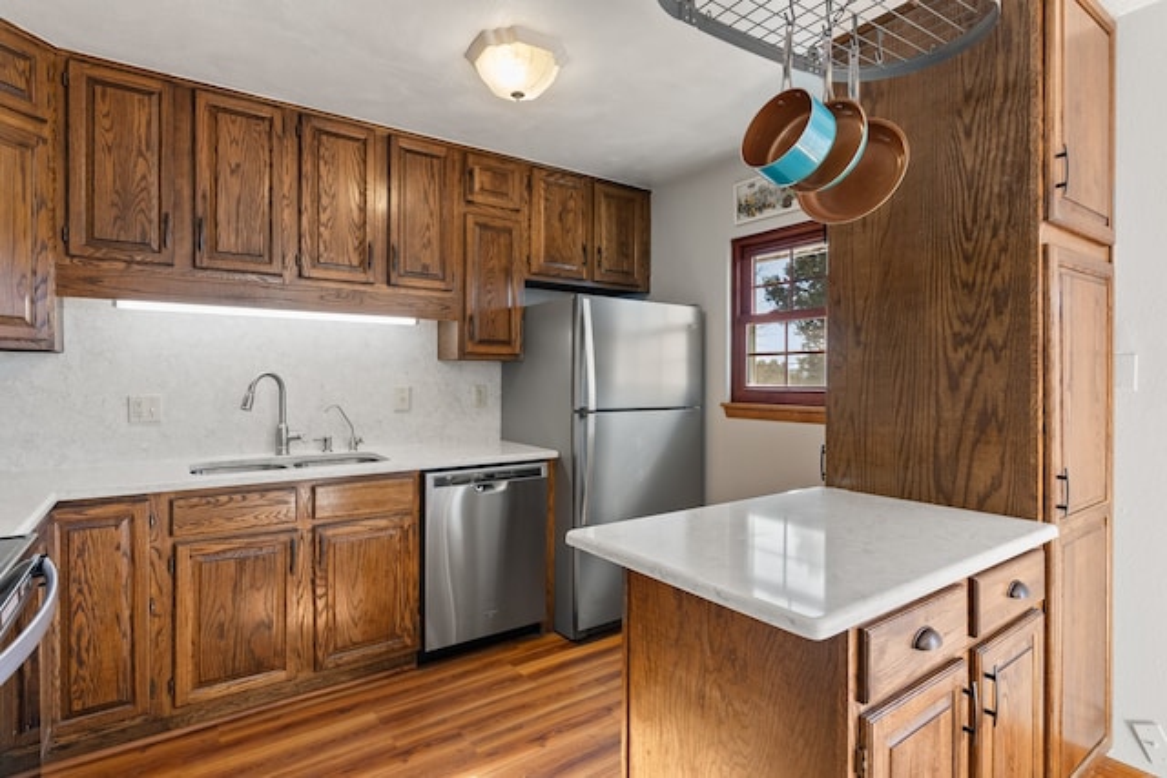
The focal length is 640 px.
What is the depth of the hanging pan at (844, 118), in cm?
127.4
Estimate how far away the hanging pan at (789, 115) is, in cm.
121.5
